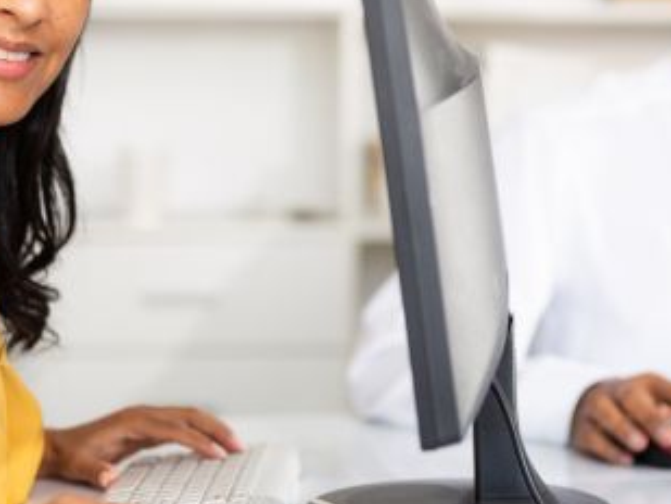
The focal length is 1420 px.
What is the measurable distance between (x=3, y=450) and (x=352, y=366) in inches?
27.6

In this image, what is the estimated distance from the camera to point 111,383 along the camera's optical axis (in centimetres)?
290

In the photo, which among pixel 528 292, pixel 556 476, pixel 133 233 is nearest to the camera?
pixel 556 476

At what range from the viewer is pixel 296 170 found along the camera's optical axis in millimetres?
3225

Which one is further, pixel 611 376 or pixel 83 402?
pixel 83 402

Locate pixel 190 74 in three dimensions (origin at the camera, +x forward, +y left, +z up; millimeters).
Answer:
(3191, 329, 400)

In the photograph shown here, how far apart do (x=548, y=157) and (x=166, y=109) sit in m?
1.27

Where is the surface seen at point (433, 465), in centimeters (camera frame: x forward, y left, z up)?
(141, -10, -21)

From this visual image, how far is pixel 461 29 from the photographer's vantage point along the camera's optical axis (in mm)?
3259

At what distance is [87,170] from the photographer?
318cm

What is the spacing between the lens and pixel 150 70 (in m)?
3.19

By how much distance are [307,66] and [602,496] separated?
6.76ft

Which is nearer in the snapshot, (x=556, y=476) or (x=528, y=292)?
(x=556, y=476)

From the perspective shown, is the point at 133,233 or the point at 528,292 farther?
the point at 133,233

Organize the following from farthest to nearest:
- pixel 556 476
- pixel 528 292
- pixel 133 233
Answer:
pixel 133 233 > pixel 528 292 > pixel 556 476

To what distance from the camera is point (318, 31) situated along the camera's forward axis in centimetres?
319

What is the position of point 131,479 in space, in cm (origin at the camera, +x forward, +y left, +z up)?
(126, 18, -20)

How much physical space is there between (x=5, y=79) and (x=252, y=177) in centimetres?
194

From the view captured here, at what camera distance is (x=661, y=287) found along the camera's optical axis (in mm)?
2099

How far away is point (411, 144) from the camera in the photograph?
797mm

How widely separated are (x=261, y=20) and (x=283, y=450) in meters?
1.95

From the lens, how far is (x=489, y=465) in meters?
1.12

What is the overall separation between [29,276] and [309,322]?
1.44 m
